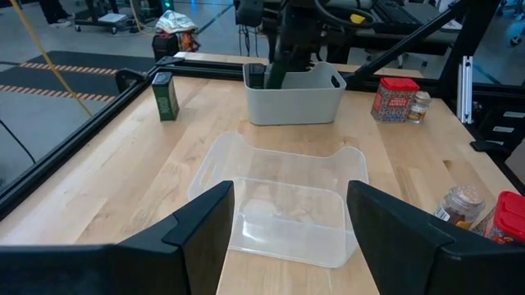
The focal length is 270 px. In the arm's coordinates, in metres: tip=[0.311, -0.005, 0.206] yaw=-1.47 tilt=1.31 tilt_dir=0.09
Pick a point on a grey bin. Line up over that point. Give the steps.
Grey bin: pixel (301, 103)
Spot straight below the gripper: below the picture
Offset right in the picture ≈ 0.064 m
Offset up in the picture ≈ 0.386 m
Picture right, in the arm's axes = (cos(yaw), sin(yaw)) = (cos(-1.47), sin(-1.47)) = (0.101, -0.995)
Picture up, in the arm's axes = (-sin(yaw), cos(yaw)) = (0.995, 0.101)
Move = offset right × picture right + offset up × picture up = 0.064 × (0.101, -0.995) + 0.386 × (0.995, 0.101) = (0.391, -0.025) m
New position = tip + move = (0.311, -0.005) + (0.391, -0.025) = (0.702, -0.030) m
Distance to move = √(0.391² + (-0.025)²) = 0.392 m
Lined up to begin with (within 0.02 m)? 0.392 ≥ 0.02, so no
